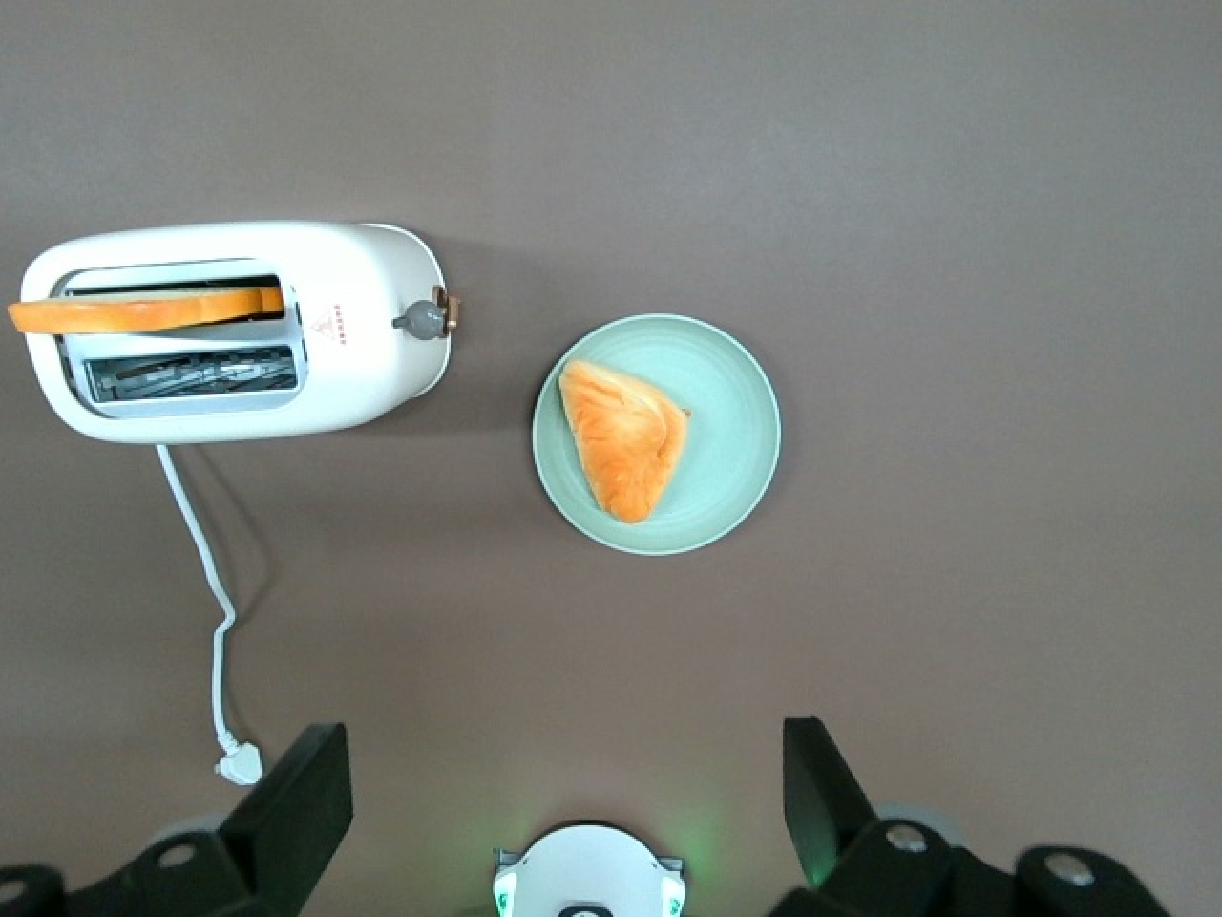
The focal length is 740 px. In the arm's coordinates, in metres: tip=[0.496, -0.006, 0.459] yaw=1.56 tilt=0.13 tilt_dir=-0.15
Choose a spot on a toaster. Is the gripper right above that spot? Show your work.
Toaster: pixel (350, 342)
Where the gripper would land: (618, 387)
Gap right in the picture: about -0.157 m
Gap up in the picture: about 0.049 m
Picture right, in the arm's axes = (cos(yaw), sin(yaw)) = (cos(1.56), sin(1.56)) = (0.011, 1.000)
Picture up, in the arm's axes = (-sin(yaw), cos(yaw)) = (-1.000, 0.011)
Move = gap right * picture right + gap up * picture up = -0.157 * (0.011, 1.000) + 0.049 * (-1.000, 0.011) = (-0.051, -0.156) m
Target = tip + move = (0.496, -0.006) + (-0.051, -0.156) = (0.445, -0.162) m
Distance to move = sqrt((-0.051)^2 + (-0.156)^2) = 0.164 m
Lined up (within 0.02 m)? 0.164 >= 0.02, so no
